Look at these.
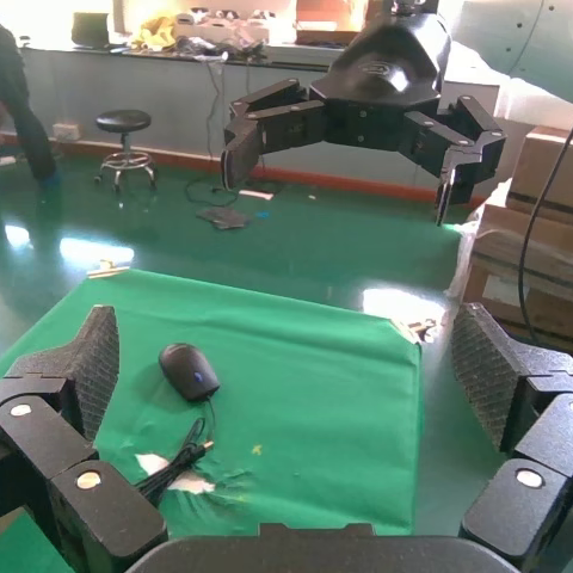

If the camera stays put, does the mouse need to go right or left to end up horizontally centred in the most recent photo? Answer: Right.
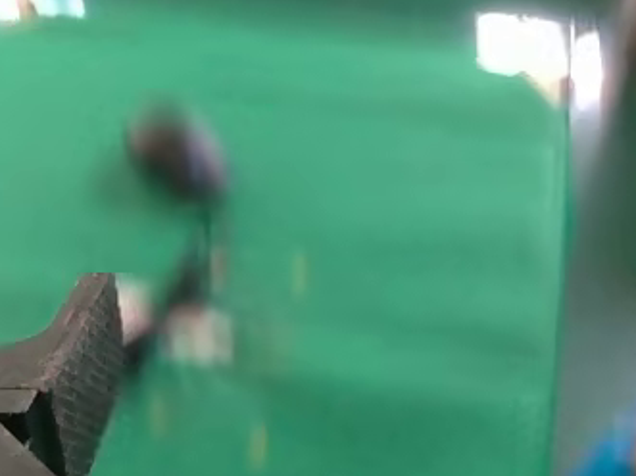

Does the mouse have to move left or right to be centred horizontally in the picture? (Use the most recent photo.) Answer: Right.
